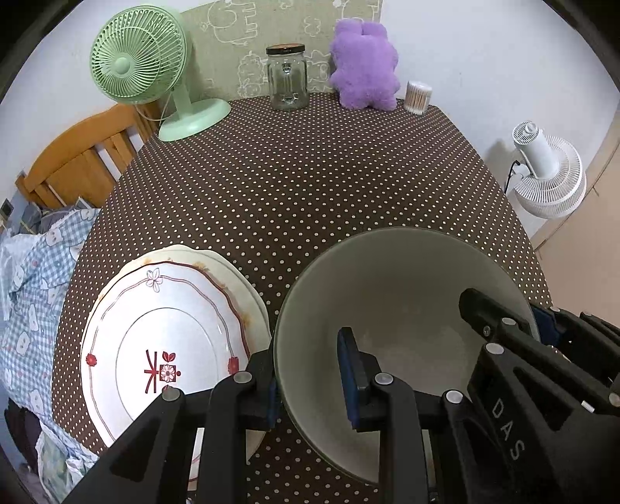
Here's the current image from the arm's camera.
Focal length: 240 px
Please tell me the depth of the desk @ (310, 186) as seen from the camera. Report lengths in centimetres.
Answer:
Somewhere near 28.2 centimetres.
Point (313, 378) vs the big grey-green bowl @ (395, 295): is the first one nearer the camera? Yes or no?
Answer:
Yes.
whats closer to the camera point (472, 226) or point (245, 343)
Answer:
Point (245, 343), I think.
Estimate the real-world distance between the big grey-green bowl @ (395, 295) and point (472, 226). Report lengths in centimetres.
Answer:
approx 21.2 centimetres
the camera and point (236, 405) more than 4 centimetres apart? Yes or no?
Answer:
Yes.
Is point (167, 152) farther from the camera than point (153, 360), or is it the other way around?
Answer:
Point (167, 152), I'd say.
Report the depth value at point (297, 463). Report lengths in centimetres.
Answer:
14.5 centimetres, roughly.
